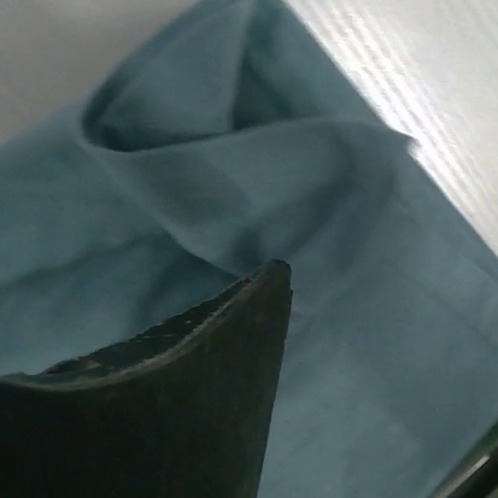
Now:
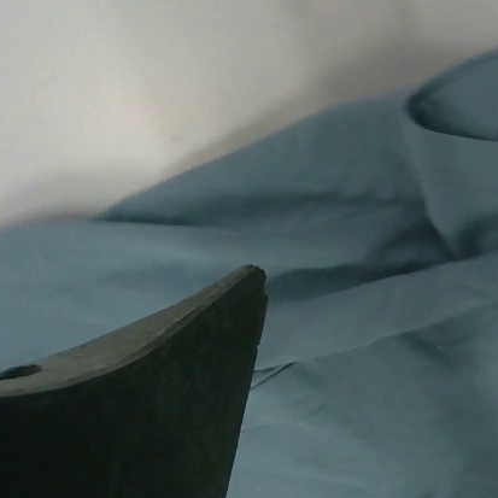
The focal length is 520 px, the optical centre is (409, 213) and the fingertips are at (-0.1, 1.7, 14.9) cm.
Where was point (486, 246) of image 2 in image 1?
[269, 248]
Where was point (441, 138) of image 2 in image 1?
[152, 155]
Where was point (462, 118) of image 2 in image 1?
[170, 116]
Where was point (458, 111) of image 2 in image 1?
[161, 108]
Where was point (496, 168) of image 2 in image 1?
[239, 166]
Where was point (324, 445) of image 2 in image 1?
out of view
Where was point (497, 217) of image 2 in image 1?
[270, 219]
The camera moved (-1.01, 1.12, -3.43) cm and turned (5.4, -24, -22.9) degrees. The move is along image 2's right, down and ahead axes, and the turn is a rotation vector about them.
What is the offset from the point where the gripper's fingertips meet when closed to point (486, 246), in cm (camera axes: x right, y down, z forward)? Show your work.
Match in image 1: (269, 248)
Lens distortion: small
With the camera's turn undone = (269, 248) rotated by (-5.4, 24, 22.9) degrees = (473, 282)
Parallax in y = 282 − 246 = 36 px
Pixels from centre = 282 − 213 = 69 px
Depth = (focal length × move down − pixels from centre × move ahead) ÷ parallax = (520 × 1.12 − 69 × (-3.43)) ÷ 36 = (582.4 − (-236.67)) ÷ 36 = 819.07 ÷ 36 = 22.8 cm
Right of the camera = (x − centre x) × depth ÷ focal length = (486 − 409) × 22.8 ÷ 520 = 3.4 cm
Down from the camera = (y − centre y) × depth ÷ focal length = (246 − 213) × 22.8 ÷ 520 = 1.4 cm
Offset = (right, down, depth) − fingertips = (3.4, 1.4, 22.8) − (-0.1, 1.7, 14.9) = (3.5, -0.3, 7.9) cm
Would the fingertips close on that exact spot? no
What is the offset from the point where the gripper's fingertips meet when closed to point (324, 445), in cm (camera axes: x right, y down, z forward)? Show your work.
Match in image 1: out of view, so can't triangulate
Depth ≈ 27.0 cm
Right of the camera = (x − centre x) × depth ÷ focal length = (324 − 409) × 27.0 ÷ 520 = -4.4 cm
Down from the camera = (y − centre y) × depth ÷ focal length = (445 − 213) × 27.0 ÷ 520 = 12.0 cm
Offset = (right, down, depth) − fingertips = (-4.4, 12.0, 27.0) − (-0.1, 1.7, 14.9) = (-4.3, 10.3, 12.1) cm
Would the fingertips close on that exact spot? no
